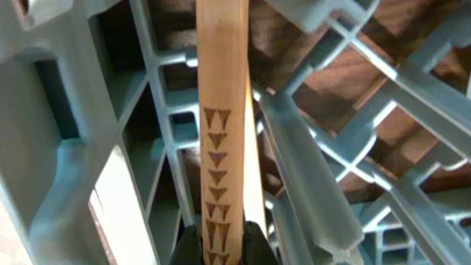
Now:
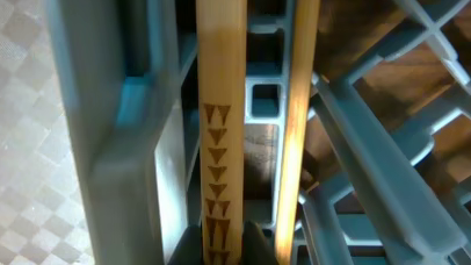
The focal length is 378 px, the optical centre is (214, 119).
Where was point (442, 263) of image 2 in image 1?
[349, 256]
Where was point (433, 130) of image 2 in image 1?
[374, 124]
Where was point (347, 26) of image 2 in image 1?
[282, 39]
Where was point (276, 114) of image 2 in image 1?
hidden
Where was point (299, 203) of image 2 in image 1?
[270, 206]
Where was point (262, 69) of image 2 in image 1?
hidden
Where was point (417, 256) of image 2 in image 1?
[328, 250]
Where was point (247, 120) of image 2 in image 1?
hidden
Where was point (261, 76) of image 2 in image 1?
hidden
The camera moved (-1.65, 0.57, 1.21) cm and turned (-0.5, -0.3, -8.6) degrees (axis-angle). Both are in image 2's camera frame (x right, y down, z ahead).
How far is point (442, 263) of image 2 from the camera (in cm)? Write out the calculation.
Same point in image 1: (349, 256)
Lens distortion: small
Corrected for the turn = (349, 256) rotated by (0.5, 0.3, 8.6) degrees = (329, 271)
Disparity in x = 329 − 442 = -113 px
Pixels from centre = 329 − 214 = 115 px
Depth = (focal length × move right − pixels from centre × move ahead) / disparity = (378 × (-1.65) − 115 × 1.21) / (-113) = (-623.7 − 139.15) / (-113) = -762.85 / (-113) = 6.8 cm
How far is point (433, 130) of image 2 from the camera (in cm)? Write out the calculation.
Same point in image 1: (374, 124)
Lens distortion: small
Corrected for the turn = (374, 124) rotated by (0.5, 0.3, 8.6) degrees = (374, 145)
Disparity in x = 374 − 433 = -59 px
Pixels from centre = 374 − 214 = 160 px
Depth = (focal length × move right − pixels from centre × move ahead) / disparity = (378 × (-1.65) − 160 × 1.21) / (-59) = (-623.7 − 193.6) / (-59) = -817.3 / (-59) = 13.9 cm
